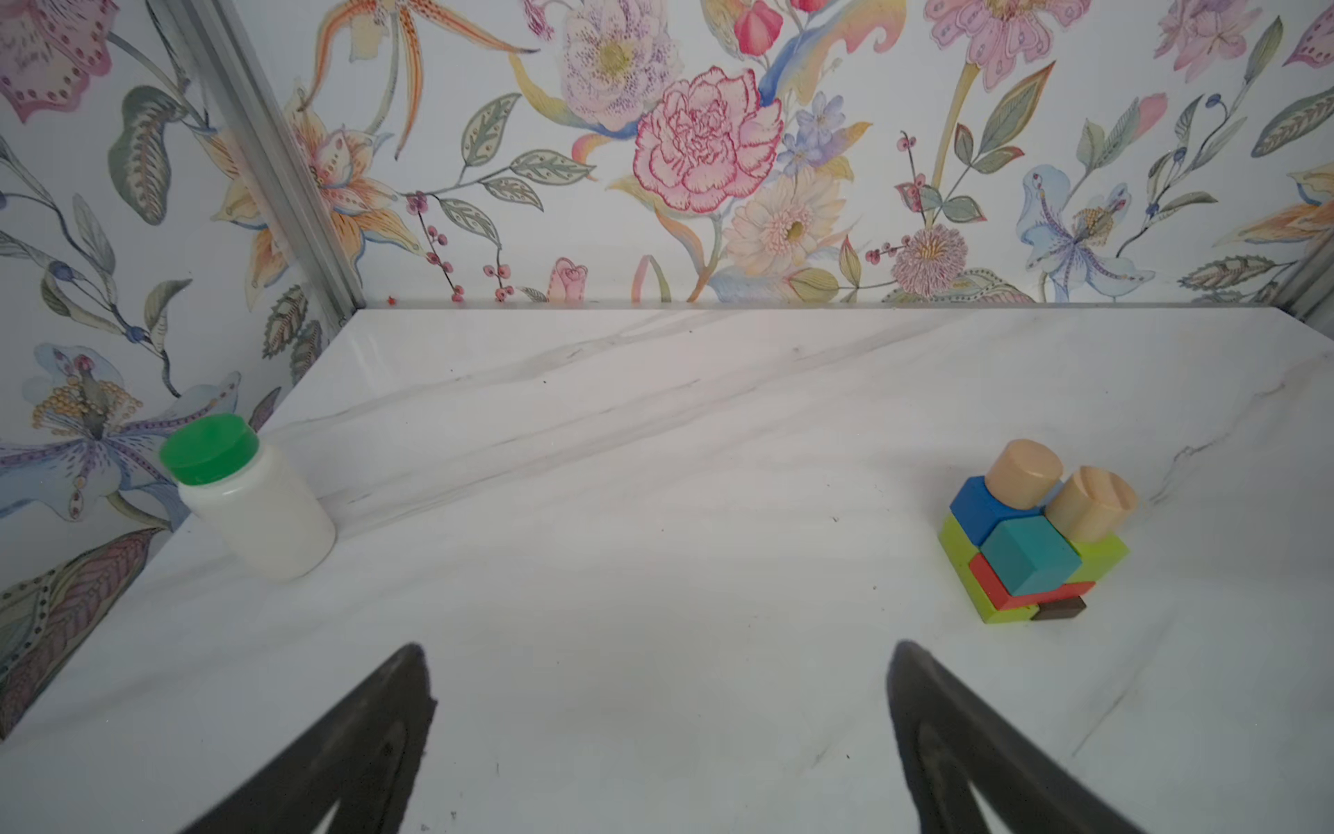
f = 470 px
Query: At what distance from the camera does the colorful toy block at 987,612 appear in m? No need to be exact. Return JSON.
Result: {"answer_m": 0.30}
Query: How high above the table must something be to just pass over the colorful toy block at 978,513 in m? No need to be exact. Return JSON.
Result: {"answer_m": 0.06}
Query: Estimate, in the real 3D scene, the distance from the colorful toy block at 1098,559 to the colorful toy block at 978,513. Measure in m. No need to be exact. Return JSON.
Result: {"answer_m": 0.06}
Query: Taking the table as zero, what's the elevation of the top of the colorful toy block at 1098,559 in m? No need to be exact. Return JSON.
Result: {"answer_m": 0.06}
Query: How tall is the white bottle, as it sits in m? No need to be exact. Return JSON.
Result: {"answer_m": 0.11}
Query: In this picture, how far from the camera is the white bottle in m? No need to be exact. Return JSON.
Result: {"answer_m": 0.27}
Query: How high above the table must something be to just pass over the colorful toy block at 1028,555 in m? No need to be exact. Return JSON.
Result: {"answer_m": 0.06}
